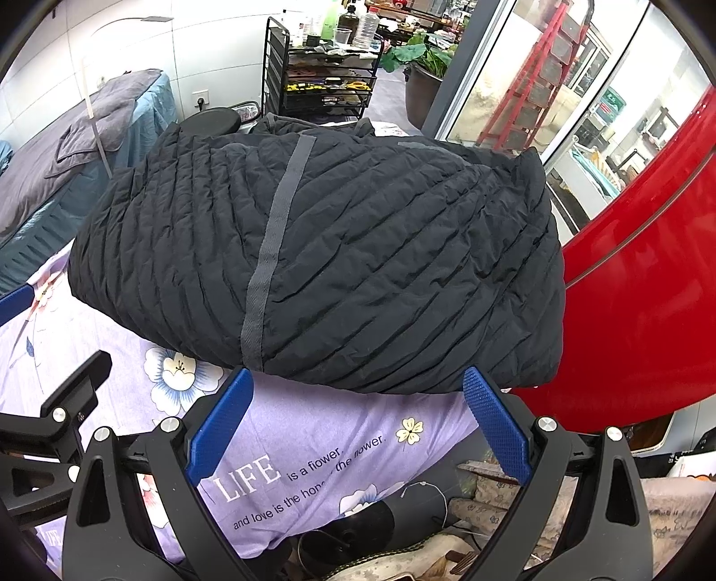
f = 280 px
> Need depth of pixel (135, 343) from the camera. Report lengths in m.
0.331 meters
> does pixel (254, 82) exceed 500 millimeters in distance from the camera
Yes
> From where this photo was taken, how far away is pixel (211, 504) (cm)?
25.3 centimeters
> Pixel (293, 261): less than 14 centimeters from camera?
No
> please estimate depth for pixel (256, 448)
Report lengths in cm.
30.5 centimeters
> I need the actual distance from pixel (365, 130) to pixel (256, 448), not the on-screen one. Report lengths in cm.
46.0 centimeters
